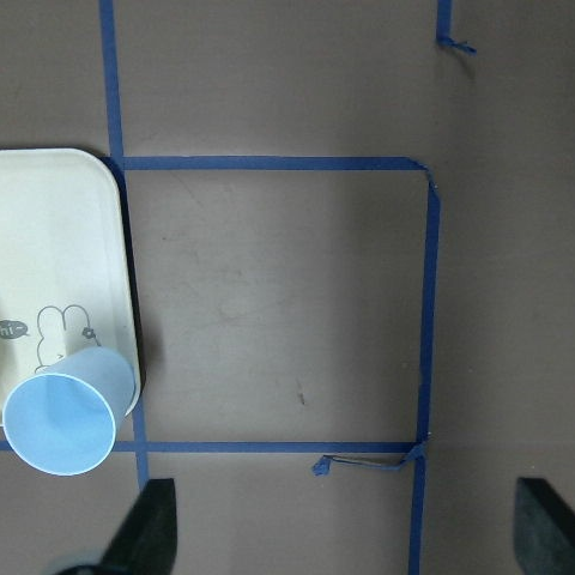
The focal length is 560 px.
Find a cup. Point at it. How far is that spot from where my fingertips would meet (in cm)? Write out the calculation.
Where the fingertips would meet: pixel (350, 489), depth ~ 16.0 cm
Cup: pixel (62, 416), depth ~ 42.9 cm
Ahead = object depth - fingertip depth = 42.9 - 16.0 = 26.9 cm
Right of the fingertips ~ -20.1 cm
Down from the fingertips ~ 4.0 cm
Total distance = sqrt(ahead**2 + right**2 + down**2) = sqrt(26.9**2 + (-20.1)**2 + 4.0**2) = 33.8 cm
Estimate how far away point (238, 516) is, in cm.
49.2
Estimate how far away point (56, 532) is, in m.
0.494
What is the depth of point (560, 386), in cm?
46.4
